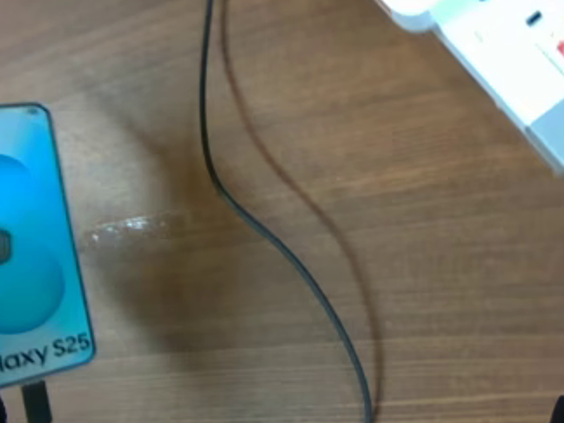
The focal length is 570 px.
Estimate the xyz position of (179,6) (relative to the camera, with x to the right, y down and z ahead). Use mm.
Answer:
(-69, -138, 377)

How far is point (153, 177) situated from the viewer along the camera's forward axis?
37.7 cm

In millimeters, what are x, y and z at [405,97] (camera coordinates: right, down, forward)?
(70, -65, 322)

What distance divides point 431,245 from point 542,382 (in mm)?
90

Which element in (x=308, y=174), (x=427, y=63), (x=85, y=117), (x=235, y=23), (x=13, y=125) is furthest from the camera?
(x=85, y=117)

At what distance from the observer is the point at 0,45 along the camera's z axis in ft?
1.415

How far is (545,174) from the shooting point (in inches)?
11.62

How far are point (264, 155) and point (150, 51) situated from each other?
11.4 cm

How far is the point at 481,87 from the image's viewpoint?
0.308 metres

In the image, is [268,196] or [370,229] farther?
[268,196]

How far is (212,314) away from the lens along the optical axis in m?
0.358

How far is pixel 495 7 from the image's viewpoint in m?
0.283

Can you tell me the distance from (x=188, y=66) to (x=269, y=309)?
16.8 cm

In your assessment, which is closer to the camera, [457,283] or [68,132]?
[457,283]

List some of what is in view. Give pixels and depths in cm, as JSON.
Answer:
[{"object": "white socket strip", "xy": [550, 33], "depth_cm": 27.5}]

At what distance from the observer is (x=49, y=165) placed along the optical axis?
0.997ft

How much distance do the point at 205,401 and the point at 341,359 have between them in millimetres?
94

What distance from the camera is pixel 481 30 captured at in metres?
0.285
